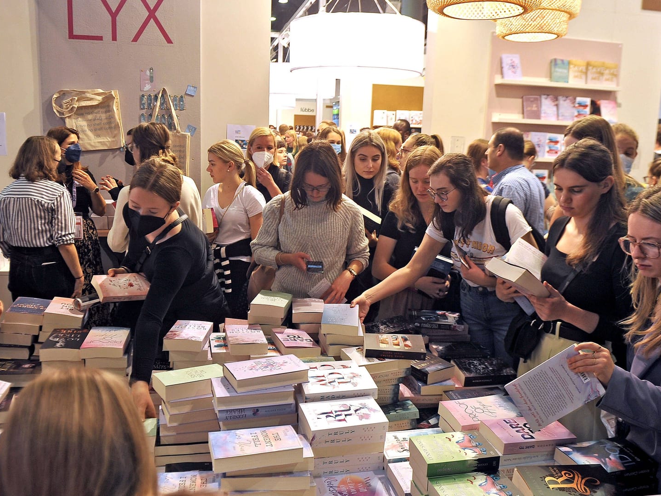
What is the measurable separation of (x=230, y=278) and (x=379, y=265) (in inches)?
40.0

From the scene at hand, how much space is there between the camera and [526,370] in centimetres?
233

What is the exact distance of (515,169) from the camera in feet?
14.0

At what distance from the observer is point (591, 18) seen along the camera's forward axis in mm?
7501

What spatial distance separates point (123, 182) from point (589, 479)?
15.9 feet

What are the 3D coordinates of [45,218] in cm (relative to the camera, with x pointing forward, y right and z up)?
(336, -174, 18)

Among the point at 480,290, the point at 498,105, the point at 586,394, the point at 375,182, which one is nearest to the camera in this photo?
the point at 586,394

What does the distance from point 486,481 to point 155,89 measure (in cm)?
472

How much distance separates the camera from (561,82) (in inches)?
292

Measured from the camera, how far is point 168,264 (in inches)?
91.4

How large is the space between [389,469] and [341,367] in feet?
1.46

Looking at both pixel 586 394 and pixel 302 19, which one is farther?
pixel 302 19

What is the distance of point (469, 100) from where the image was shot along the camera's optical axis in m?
7.32

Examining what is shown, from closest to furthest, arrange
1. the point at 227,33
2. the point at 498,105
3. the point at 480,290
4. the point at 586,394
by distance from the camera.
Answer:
the point at 586,394, the point at 480,290, the point at 227,33, the point at 498,105

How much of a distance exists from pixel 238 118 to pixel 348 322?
3674mm

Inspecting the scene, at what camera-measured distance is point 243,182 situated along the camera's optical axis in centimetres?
405

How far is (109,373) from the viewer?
1.02m

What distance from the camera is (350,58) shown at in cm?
400

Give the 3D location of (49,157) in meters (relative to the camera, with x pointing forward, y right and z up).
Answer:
(3.45, -1.76, 0.56)

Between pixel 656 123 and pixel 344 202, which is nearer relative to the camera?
pixel 344 202

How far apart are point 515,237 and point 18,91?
4663 millimetres

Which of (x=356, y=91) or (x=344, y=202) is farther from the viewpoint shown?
(x=356, y=91)

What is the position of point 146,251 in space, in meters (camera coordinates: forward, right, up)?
(2.52, -0.83, -0.02)
